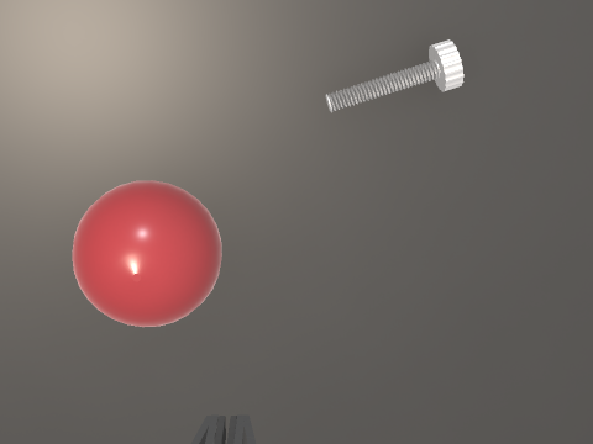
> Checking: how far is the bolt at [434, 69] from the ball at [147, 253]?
Around 99 mm.
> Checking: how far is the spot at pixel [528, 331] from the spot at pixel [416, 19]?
Around 114 mm.
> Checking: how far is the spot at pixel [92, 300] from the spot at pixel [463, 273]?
Around 121 mm.
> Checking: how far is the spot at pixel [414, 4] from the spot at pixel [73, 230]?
Around 128 mm.
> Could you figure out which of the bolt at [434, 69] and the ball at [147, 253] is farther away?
It would be the bolt.
